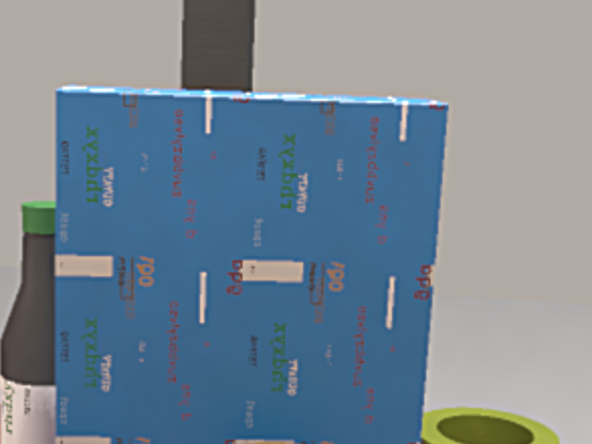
Does the gap between the lens and point (x=83, y=132) exceed 51 inches? (yes/no)

no

Estimate the depth separation of point (x=207, y=81) relative to point (x=336, y=432). (in inches)

about 50.3 inches

Report the depth value at the box at (x=239, y=321). (in inches)

about 22.8 inches

Is point (x=217, y=69) nearer to the camera than point (x=71, y=398), or the other way round?

point (x=71, y=398)

Work out how far point (x=261, y=344) is from the camera's viewpoint. (in inches)

about 22.9 inches

Can you estimate how far the box at (x=239, y=321) is from point (x=261, y=344) (inches)?

about 0.7 inches

